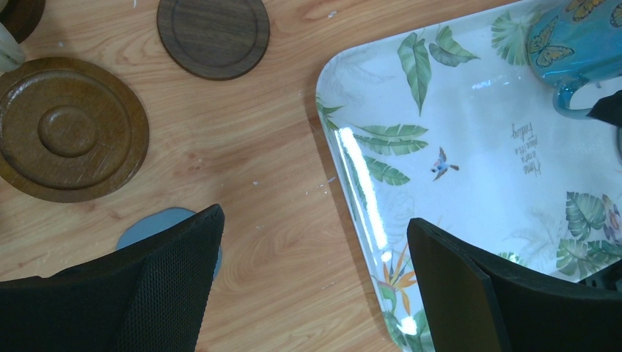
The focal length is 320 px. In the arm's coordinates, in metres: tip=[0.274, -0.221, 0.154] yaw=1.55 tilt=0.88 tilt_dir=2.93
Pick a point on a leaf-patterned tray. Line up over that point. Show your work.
Leaf-patterned tray: at (458, 152)
Where the gripper would land: (281, 197)
Error right in the image ≈ 0.178 m
Error up in the image ≈ 0.046 m
Image right, in the arm's axes = (cos(yaw), sin(yaw)) = (cos(1.55), sin(1.55)) = (0.021, 1.000)
Image up, in the arm's axes = (-sin(yaw), cos(yaw)) = (-1.000, 0.021)
Move = error right · image right + error up · image up = 0.178 · (0.021, 1.000) + 0.046 · (-1.000, 0.021) = (-0.042, 0.179) m
New position = tip + move = (0.274, -0.221) + (-0.042, 0.179) = (0.232, -0.042) m
Length of the move = √((-0.042)² + 0.179²) = 0.184 m
Lined up already (within 0.02 m)? 0.184 ≥ 0.02, so no
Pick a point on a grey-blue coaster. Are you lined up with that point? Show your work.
Grey-blue coaster: at (158, 221)
Where the gripper would land: (281, 197)
Error right in the image ≈ -0.104 m
Error up in the image ≈ -0.021 m
Image right, in the arm's axes = (cos(yaw), sin(yaw)) = (cos(1.55), sin(1.55)) = (0.021, 1.000)
Image up, in the arm's axes = (-sin(yaw), cos(yaw)) = (-1.000, 0.021)
Move = error right · image right + error up · image up = -0.104 · (0.021, 1.000) + (-0.021) · (-1.000, 0.021) = (0.019, -0.104) m
New position = tip + move = (0.274, -0.221) + (0.019, -0.104) = (0.293, -0.325) m
Length of the move = √(0.019² + (-0.104)²) = 0.106 m
Lined up (within 0.02 m)? 0.106 ≥ 0.02, so no
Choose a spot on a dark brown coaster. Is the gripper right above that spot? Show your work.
Dark brown coaster: at (74, 126)
Where the gripper would land: (281, 197)
Error right in the image ≈ -0.162 m
Error up in the image ≈ 0.055 m
Image right, in the arm's axes = (cos(yaw), sin(yaw)) = (cos(1.55), sin(1.55)) = (0.021, 1.000)
Image up, in the arm's axes = (-sin(yaw), cos(yaw)) = (-1.000, 0.021)
Move = error right · image right + error up · image up = -0.162 · (0.021, 1.000) + 0.055 · (-1.000, 0.021) = (-0.058, -0.161) m
New position = tip + move = (0.274, -0.221) + (-0.058, -0.161) = (0.216, -0.382) m
Length of the move = √((-0.058)² + (-0.161)²) = 0.171 m
Lined up (within 0.02 m)? 0.171 ≥ 0.02, so no
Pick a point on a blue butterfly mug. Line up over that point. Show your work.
Blue butterfly mug: at (575, 34)
Where the gripper would land: (281, 197)
Error right in the image ≈ 0.259 m
Error up in the image ≈ 0.152 m
Image right, in the arm's axes = (cos(yaw), sin(yaw)) = (cos(1.55), sin(1.55)) = (0.021, 1.000)
Image up, in the arm's axes = (-sin(yaw), cos(yaw)) = (-1.000, 0.021)
Move = error right · image right + error up · image up = 0.259 · (0.021, 1.000) + 0.152 · (-1.000, 0.021) = (-0.147, 0.262) m
New position = tip + move = (0.274, -0.221) + (-0.147, 0.262) = (0.127, 0.041) m
Length of the move = √((-0.147)² + 0.262²) = 0.300 m
Lined up already (within 0.02 m)? 0.300 ≥ 0.02, so no
